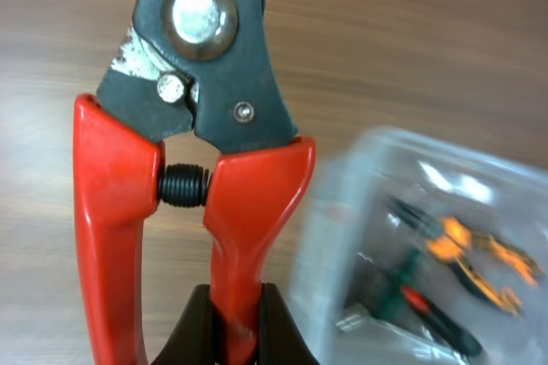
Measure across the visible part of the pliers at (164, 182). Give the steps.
Actual size ≈ 4.8 cm
Endpoints: (74, 182), (307, 182)
Size in the image = 307 − 74 = 233 px
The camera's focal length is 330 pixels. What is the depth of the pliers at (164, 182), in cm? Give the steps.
Distance = focal length × actual size ÷ size in the image = 330 × 4.8 ÷ 233 = 6.8 cm
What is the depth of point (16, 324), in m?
0.262
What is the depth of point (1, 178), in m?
0.262
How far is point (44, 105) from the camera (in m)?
0.269
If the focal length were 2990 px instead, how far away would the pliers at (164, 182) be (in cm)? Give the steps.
Distance = focal length × actual size ÷ size in the image = 2990 × 4.8 ÷ 233 = 61.6 cm
